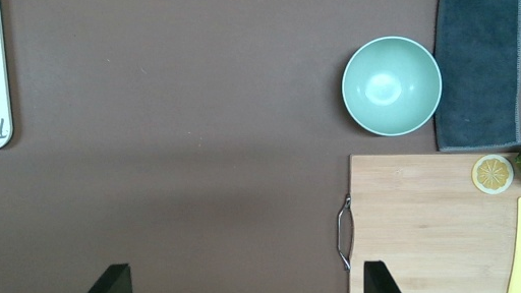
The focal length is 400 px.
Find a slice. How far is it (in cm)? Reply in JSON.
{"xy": [493, 173], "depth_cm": 57.0}
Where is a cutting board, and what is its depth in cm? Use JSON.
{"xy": [441, 234], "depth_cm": 57.9}
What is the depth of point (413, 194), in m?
0.58
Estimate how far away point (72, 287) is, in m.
0.61
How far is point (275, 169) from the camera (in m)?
0.59
